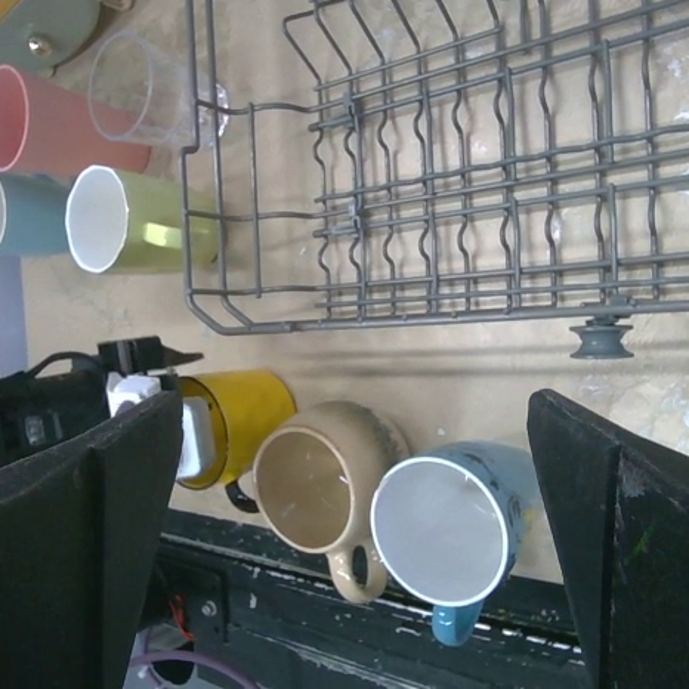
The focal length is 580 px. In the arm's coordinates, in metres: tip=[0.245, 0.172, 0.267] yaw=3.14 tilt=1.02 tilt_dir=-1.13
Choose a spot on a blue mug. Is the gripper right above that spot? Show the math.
Blue mug: at (453, 507)
Going straight down, the gripper lands at: (593, 360)
Offset right in the picture ≈ -0.071 m
Offset up in the picture ≈ -0.090 m
Picture right, in the arm's axes = (cos(yaw), sin(yaw)) = (cos(3.14), sin(3.14)) = (-1.000, 0.002)
Picture up, in the arm's axes = (-sin(yaw), cos(yaw)) = (-0.002, -1.000)
Move = offset right × picture right + offset up × picture up = -0.071 × (-1.000, 0.002) + (-0.090) × (-0.002, -1.000) = (0.071, 0.090) m
Goal = tip + move = (0.245, 0.172) + (0.071, 0.090) = (0.316, 0.262) m
Distance to move = √(0.071² + 0.090²) = 0.115 m
Lined up (within 0.02 m)? 0.115 ≥ 0.02, so no
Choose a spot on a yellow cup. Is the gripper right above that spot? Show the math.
Yellow cup: at (249, 401)
Going straight down, the gripper lands at: (593, 360)
Offset right in the picture ≈ -0.243 m
Offset up in the picture ≈ -0.034 m
Picture right, in the arm's axes = (cos(yaw), sin(yaw)) = (cos(3.14), sin(3.14)) = (-1.000, 0.002)
Picture up, in the arm's axes = (-sin(yaw), cos(yaw)) = (-0.002, -1.000)
Move = offset right × picture right + offset up × picture up = -0.243 × (-1.000, 0.002) + (-0.034) × (-0.002, -1.000) = (0.243, 0.034) m
Goal = tip + move = (0.245, 0.172) + (0.243, 0.034) = (0.488, 0.206) m
Distance to move = √(0.243² + 0.034²) = 0.245 m
Lined up (within 0.02 m)? 0.245 ≥ 0.02, so no
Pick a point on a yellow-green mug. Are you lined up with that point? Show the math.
Yellow-green mug: at (110, 212)
Going straight down, the gripper lands at: (593, 360)
Offset right in the picture ≈ -0.362 m
Offset up in the picture ≈ 0.120 m
Picture right, in the arm's axes = (cos(yaw), sin(yaw)) = (cos(3.14), sin(3.14)) = (-1.000, 0.002)
Picture up, in the arm's axes = (-sin(yaw), cos(yaw)) = (-0.002, -1.000)
Move = offset right × picture right + offset up × picture up = -0.362 × (-1.000, 0.002) + 0.120 × (-0.002, -1.000) = (0.362, -0.121) m
Goal = tip + move = (0.245, 0.172) + (0.362, -0.121) = (0.607, 0.051) m
Distance to move = √(0.362² + (-0.121)²) = 0.382 m
Lined up (within 0.02 m)? 0.382 ≥ 0.02, so no
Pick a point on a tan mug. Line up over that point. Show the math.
Tan mug: at (321, 466)
Going straight down, the gripper lands at: (593, 360)
Offset right in the picture ≈ -0.184 m
Offset up in the picture ≈ -0.080 m
Picture right, in the arm's axes = (cos(yaw), sin(yaw)) = (cos(3.14), sin(3.14)) = (-1.000, 0.002)
Picture up, in the arm's axes = (-sin(yaw), cos(yaw)) = (-0.002, -1.000)
Move = offset right × picture right + offset up × picture up = -0.184 × (-1.000, 0.002) + (-0.080) × (-0.002, -1.000) = (0.184, 0.080) m
Goal = tip + move = (0.245, 0.172) + (0.184, 0.080) = (0.429, 0.252) m
Distance to move = √(0.184² + 0.080²) = 0.201 m
Already lined up (within 0.02 m)? 0.201 ≥ 0.02, so no
